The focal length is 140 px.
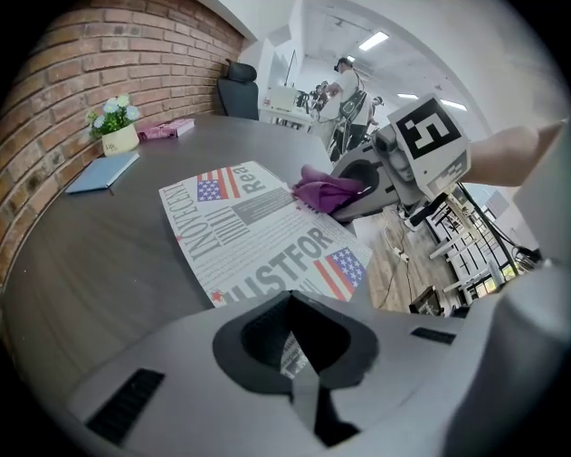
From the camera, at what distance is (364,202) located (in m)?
0.159

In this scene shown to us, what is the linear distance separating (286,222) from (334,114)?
187.4cm

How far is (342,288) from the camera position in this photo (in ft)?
0.406

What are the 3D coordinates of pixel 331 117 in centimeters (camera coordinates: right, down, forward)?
(55.8, -135.6, 133.3)

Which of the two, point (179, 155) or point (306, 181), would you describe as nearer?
point (306, 181)

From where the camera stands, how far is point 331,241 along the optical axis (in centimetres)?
16.0

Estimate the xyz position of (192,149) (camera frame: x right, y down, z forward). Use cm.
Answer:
(-25.1, -21.0, 29.5)

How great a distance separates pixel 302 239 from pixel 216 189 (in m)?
0.132

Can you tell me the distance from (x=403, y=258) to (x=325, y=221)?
182.7 cm

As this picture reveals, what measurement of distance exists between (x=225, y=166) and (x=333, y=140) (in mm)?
1871

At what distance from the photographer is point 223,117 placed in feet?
1.938

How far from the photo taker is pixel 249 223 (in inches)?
5.92

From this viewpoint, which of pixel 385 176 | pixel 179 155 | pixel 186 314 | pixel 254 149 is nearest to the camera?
pixel 186 314

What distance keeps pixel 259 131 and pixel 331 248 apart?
0.568 metres

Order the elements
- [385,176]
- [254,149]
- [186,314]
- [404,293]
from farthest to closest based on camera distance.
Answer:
1. [404,293]
2. [254,149]
3. [385,176]
4. [186,314]

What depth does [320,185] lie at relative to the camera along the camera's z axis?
166 millimetres

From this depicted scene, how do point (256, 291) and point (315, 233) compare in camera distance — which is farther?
point (315, 233)

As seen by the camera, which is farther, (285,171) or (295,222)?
(285,171)

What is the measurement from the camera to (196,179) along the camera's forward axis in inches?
6.91

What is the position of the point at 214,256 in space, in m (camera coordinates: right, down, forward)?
(-0.065, 0.026, 0.116)

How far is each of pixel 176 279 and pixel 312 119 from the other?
172.0 centimetres

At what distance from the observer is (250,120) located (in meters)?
0.607

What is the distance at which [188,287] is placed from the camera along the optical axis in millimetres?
121
